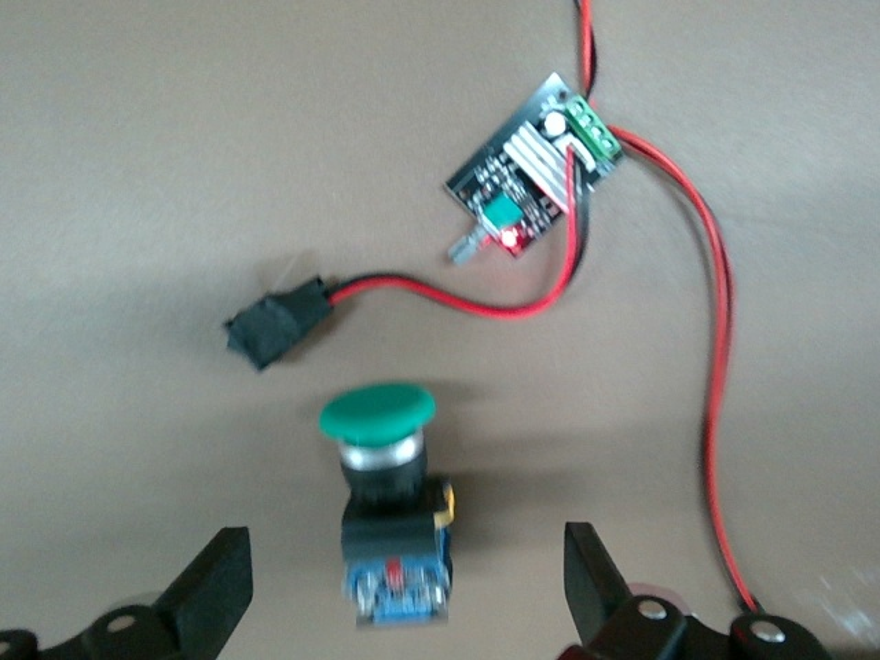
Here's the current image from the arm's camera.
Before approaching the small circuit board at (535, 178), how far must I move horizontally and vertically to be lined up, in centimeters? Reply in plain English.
The in-plane displacement between the gripper axis and the small circuit board at (535, 178) amounts to 4.0 cm to the right and 11.2 cm up.

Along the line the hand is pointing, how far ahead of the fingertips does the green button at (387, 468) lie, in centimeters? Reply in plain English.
The green button at (387, 468) lies ahead of the gripper tips, along the gripper axis, by 1.3 cm.

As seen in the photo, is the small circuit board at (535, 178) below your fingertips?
No.

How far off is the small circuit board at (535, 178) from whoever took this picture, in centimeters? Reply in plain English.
From the lens, the small circuit board at (535, 178) is about 17.2 cm away.

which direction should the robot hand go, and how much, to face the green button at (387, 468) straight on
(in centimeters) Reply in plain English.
You point straight at the green button at (387, 468) after moving 0.9 cm to the left and 1.8 cm up.

